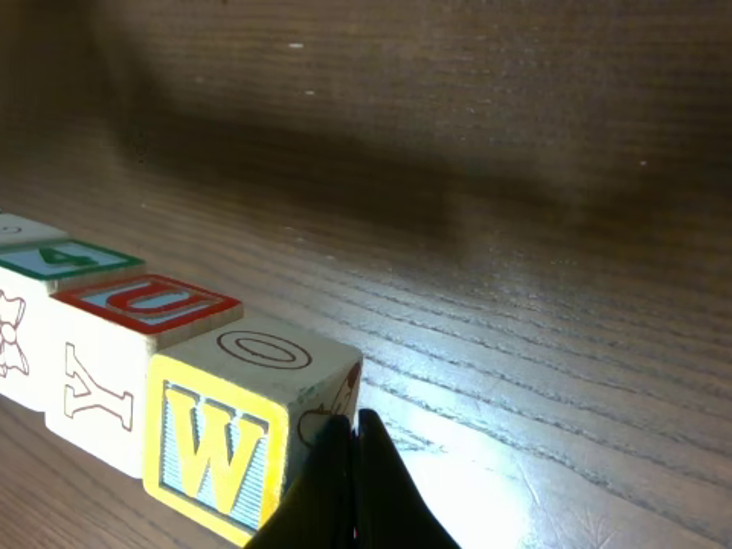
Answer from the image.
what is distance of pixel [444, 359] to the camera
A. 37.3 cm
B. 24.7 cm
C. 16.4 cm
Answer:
C
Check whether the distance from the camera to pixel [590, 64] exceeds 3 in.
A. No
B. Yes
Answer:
B
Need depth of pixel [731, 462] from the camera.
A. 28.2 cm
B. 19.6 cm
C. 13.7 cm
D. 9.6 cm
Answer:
C
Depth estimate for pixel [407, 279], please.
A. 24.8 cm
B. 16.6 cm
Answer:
B
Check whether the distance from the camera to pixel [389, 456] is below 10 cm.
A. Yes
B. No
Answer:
A
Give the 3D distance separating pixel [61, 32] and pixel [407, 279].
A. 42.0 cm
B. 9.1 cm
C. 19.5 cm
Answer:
C
